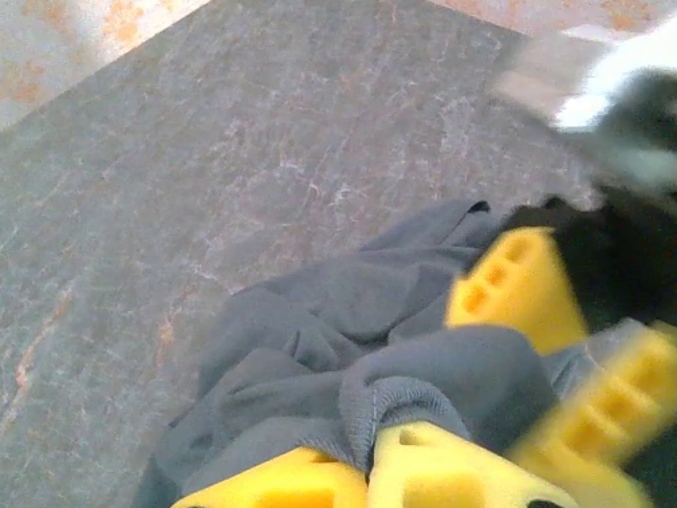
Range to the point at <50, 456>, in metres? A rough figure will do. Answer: Approximately 0.39 metres.
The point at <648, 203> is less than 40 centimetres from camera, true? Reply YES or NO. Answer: YES
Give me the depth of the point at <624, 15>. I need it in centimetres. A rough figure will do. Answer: The depth is 62 centimetres.
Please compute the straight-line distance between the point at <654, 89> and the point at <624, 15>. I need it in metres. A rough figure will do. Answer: That's roughly 0.64 metres.
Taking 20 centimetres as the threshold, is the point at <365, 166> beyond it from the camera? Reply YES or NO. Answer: YES
